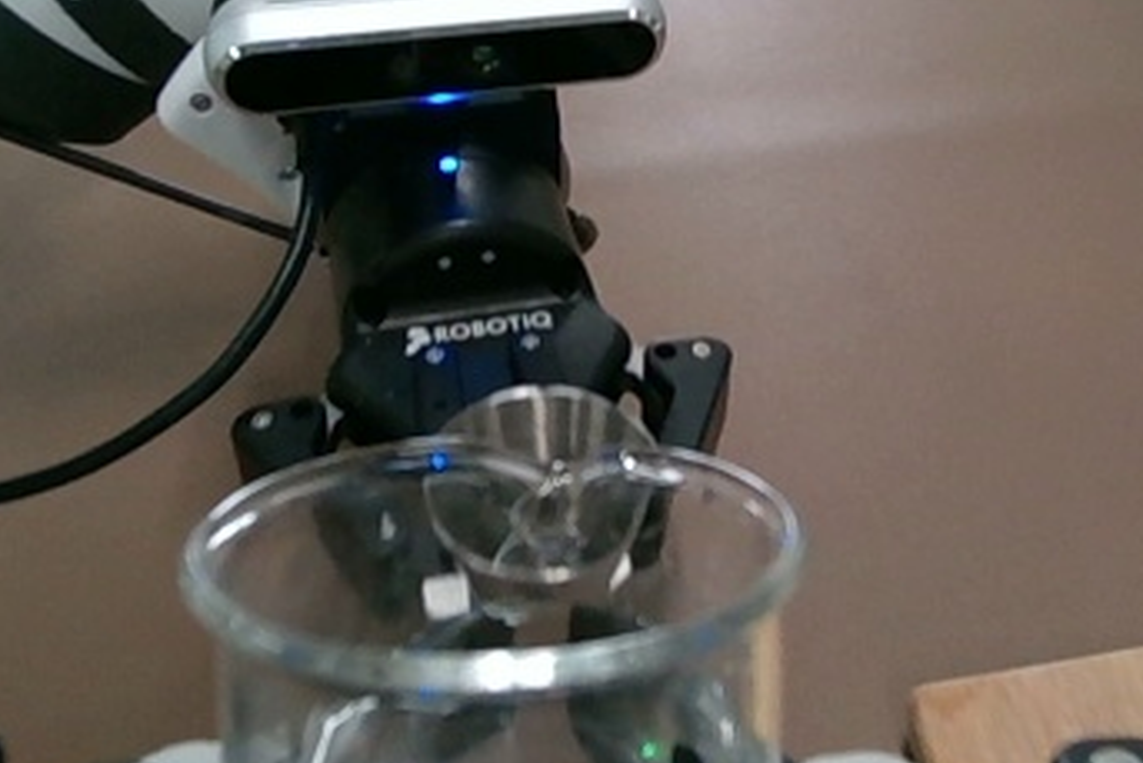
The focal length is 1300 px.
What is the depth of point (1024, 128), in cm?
55.8
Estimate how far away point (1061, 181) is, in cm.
52.2
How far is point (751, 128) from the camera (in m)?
0.585
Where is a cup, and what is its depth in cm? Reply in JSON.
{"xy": [488, 724], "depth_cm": 11.0}
